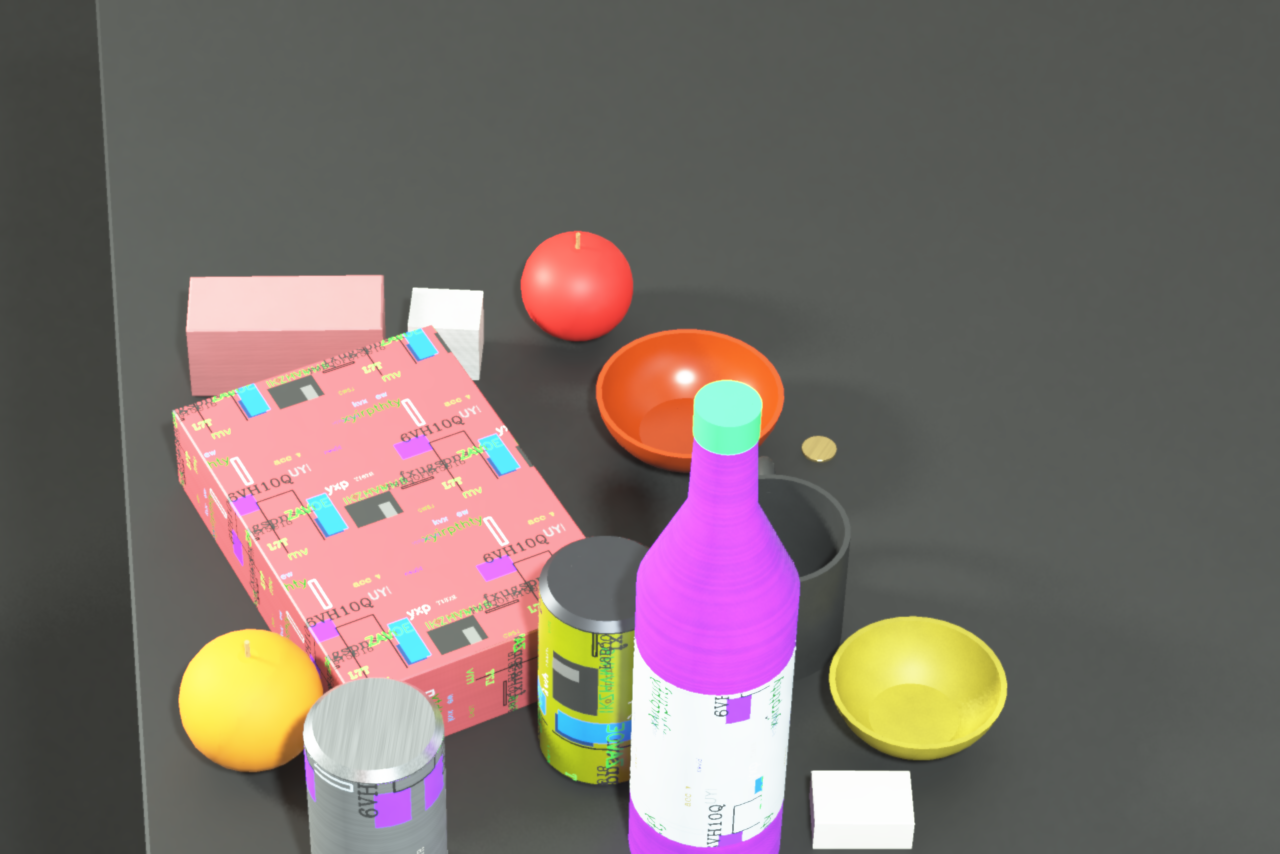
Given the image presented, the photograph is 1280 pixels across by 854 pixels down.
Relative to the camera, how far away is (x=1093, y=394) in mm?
2003

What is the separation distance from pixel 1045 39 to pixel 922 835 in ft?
2.186

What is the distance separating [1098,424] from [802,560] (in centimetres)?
21.7

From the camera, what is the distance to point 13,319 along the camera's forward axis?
10.464 feet

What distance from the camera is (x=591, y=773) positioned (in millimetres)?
1774

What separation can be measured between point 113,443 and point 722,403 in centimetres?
160.3

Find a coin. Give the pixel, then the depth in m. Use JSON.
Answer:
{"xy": [819, 449], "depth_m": 1.963}

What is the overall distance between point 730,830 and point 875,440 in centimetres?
34.2

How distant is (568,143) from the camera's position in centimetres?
215.5

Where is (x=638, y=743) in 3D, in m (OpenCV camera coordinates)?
(-0.001, 0.152, 1.689)

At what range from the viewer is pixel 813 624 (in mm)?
1815

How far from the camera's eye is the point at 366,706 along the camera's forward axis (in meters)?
1.658

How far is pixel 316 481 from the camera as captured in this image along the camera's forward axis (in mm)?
1860

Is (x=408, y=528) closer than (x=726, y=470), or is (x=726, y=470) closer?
(x=726, y=470)

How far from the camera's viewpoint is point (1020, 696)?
1836 millimetres

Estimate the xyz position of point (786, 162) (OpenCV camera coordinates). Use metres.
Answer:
(0.090, -0.162, 2.147)

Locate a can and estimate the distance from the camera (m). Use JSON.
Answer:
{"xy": [588, 658], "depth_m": 1.715}

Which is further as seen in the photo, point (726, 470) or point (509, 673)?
point (509, 673)

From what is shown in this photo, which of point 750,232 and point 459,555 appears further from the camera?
point 750,232
